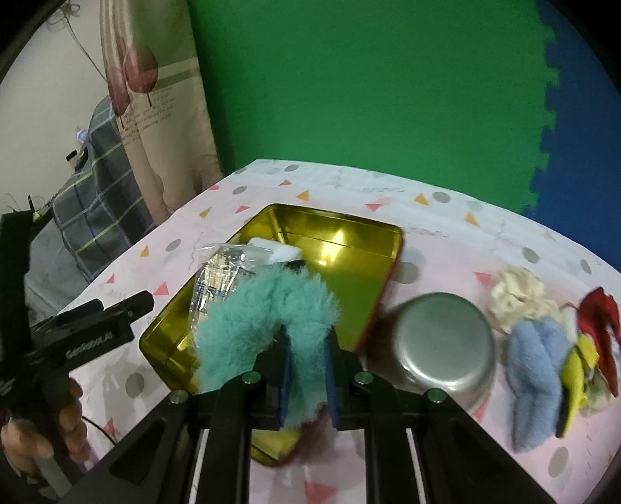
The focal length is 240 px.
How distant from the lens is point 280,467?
13.4 centimetres

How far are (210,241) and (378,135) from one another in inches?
13.34

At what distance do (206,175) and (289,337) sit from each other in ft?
2.063

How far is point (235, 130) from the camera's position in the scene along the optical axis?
57.0cm

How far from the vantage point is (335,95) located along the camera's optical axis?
1.175 ft

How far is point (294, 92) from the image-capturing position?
397mm

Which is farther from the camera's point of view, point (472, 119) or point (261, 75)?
point (261, 75)

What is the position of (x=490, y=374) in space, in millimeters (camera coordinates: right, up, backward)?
(140, -82, -128)

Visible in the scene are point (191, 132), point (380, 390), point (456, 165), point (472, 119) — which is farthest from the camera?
point (191, 132)

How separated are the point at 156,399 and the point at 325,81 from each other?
54.6cm

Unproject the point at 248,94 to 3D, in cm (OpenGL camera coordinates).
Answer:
(-14.5, 42.8, -46.2)

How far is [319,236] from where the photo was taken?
29.4 cm

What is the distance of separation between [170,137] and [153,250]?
27.1 centimetres

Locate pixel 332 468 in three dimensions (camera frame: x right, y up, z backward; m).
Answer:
(0.019, -0.148, -0.129)

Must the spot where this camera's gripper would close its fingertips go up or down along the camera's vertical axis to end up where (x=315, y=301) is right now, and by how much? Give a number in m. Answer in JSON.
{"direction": "up", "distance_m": 0.019}

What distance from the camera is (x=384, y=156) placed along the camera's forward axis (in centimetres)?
38.7

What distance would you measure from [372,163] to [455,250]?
0.244 metres

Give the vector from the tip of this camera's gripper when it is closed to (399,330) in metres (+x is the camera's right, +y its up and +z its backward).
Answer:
(0.067, -0.010, -0.032)

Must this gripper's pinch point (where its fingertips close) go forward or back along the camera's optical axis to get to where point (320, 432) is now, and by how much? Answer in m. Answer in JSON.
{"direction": "forward", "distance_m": 0.023}

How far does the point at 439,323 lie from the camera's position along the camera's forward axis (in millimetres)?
156

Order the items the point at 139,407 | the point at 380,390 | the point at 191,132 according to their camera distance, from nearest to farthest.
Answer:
the point at 380,390 < the point at 139,407 < the point at 191,132

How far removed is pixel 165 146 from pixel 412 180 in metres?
0.519

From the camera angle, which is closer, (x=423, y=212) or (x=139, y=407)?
(x=139, y=407)

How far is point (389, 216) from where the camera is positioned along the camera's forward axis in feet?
1.032

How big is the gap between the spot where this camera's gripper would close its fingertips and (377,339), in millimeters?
74

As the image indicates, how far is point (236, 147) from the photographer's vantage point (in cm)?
61.8

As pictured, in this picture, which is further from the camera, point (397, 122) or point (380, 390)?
point (397, 122)
